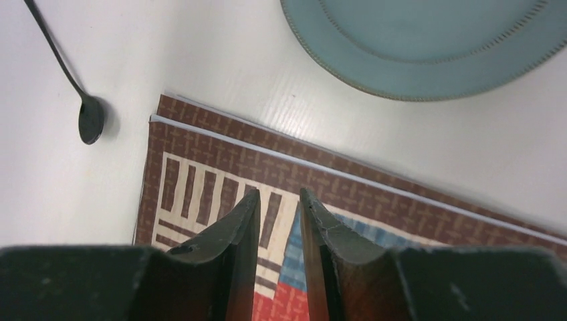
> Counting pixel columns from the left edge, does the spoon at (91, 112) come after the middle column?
no
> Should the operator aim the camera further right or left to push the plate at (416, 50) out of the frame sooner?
left
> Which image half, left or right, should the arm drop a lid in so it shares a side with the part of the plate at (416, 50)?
right
